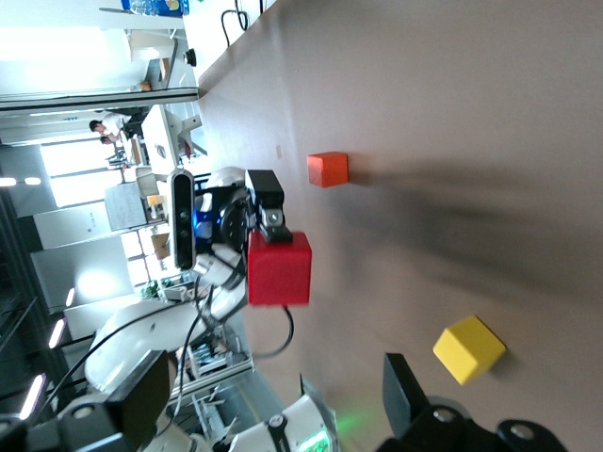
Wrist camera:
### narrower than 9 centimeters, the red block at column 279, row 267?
yes

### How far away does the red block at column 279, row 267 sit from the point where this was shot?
approx. 34.9 centimeters

